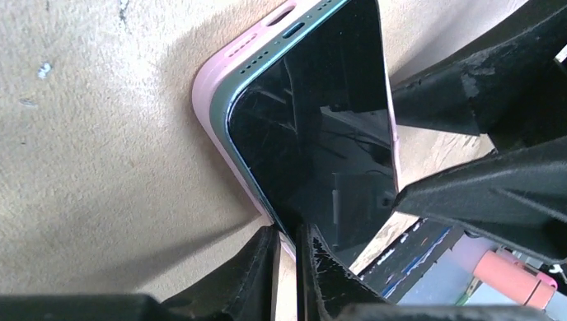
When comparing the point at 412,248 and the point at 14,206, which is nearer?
the point at 14,206

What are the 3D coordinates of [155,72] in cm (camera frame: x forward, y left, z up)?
(9.9, 3.5, 2.4)

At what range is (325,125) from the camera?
12.6 centimetres

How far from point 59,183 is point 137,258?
4.0cm

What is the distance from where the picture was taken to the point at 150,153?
0.357 ft

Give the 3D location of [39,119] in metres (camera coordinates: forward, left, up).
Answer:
(0.086, 0.057, 0.009)

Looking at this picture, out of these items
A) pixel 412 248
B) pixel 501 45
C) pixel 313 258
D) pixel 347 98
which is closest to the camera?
pixel 313 258

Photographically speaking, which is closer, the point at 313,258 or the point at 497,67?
the point at 313,258

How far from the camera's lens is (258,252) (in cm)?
10.7

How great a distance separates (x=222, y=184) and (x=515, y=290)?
737 millimetres

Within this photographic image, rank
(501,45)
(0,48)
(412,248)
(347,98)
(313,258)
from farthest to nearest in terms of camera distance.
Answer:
(412,248) → (501,45) → (347,98) → (313,258) → (0,48)

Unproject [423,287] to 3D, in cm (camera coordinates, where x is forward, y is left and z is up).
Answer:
(43.6, -17.9, -16.3)

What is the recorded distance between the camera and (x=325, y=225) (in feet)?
0.494

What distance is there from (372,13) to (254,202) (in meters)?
0.081

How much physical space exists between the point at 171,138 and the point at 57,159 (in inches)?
1.18

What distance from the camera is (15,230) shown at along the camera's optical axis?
3.68 inches

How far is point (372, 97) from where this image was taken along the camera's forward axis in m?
0.134

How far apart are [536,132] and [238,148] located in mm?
152

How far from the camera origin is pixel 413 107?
172 millimetres

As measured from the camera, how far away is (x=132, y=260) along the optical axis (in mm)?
122

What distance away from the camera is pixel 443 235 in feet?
1.274

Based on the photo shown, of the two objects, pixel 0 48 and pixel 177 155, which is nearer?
pixel 0 48
